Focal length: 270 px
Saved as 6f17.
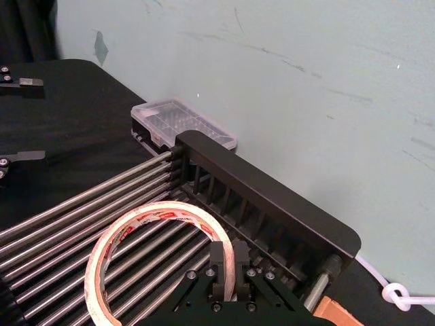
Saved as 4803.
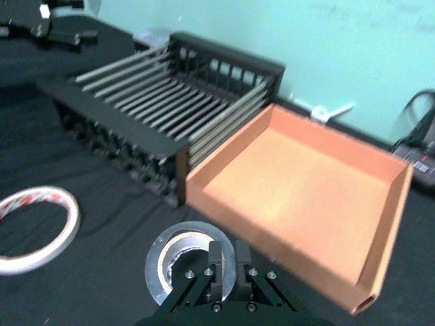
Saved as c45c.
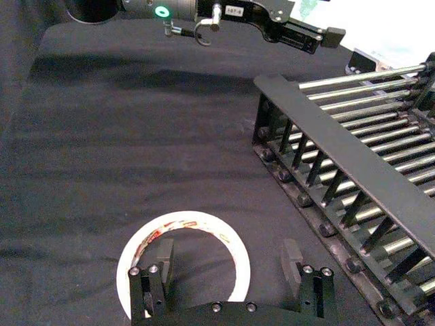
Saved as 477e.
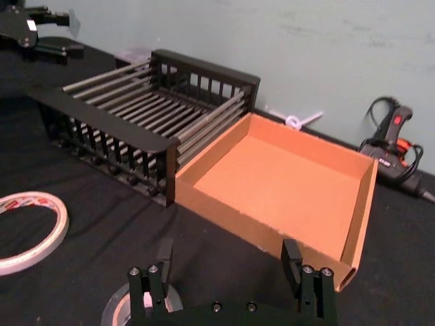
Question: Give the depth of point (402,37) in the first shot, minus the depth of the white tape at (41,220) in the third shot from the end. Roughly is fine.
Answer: -62 millimeters

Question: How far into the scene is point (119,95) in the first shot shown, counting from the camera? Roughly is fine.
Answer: approximately 555 millimeters

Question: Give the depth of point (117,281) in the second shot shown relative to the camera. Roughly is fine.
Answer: approximately 240 millimeters

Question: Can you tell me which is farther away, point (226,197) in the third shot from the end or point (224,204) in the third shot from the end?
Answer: point (226,197) in the third shot from the end

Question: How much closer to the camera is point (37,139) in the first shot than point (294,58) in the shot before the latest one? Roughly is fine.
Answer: 106 millimeters

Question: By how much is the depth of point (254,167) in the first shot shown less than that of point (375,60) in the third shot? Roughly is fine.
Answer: 122 millimeters

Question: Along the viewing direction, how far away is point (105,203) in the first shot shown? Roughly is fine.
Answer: approximately 266 millimeters

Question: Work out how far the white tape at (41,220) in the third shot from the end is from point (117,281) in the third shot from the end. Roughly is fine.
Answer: approximately 114 millimeters

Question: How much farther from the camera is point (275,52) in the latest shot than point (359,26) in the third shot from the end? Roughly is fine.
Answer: 106 millimeters

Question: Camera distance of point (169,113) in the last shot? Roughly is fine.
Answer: approximately 467 millimeters

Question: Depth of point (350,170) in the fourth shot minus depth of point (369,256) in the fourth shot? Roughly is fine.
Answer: approximately 104 millimeters

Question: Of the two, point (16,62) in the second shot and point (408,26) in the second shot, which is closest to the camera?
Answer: point (408,26) in the second shot

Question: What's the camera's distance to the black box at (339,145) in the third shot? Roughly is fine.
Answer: approximately 173 millimeters

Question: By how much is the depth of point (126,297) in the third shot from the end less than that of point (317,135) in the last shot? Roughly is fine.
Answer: 250 millimeters

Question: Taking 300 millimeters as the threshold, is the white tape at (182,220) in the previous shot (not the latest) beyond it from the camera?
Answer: no

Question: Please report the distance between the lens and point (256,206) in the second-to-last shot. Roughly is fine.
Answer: approximately 243 millimeters

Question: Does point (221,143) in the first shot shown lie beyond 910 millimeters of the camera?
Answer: no

